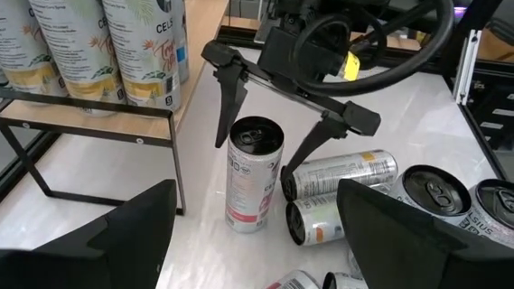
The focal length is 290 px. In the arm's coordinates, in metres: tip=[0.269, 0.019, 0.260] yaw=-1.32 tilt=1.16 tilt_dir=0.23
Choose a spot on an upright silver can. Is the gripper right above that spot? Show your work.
Upright silver can: pixel (251, 178)
Spot straight below the gripper: below the image
Error right in the image ≈ 0.020 m
Error up in the image ≈ 0.123 m
Image right, in the arm's axes = (cos(yaw), sin(yaw)) = (cos(-1.32), sin(-1.32)) = (0.248, -0.969)
Image up, in the arm's axes = (-sin(yaw), cos(yaw)) = (0.969, 0.248)
Move = error right × image right + error up × image up = 0.020 × (0.248, -0.969) + 0.123 × (0.969, 0.248) = (0.124, 0.011) m
New position = tip + move = (0.269, 0.019) + (0.124, 0.011) = (0.393, 0.030) m
Distance to move = √(0.124² + 0.011²) = 0.124 m
Lined up (within 0.02 m)? 0.124 ≥ 0.02, so no
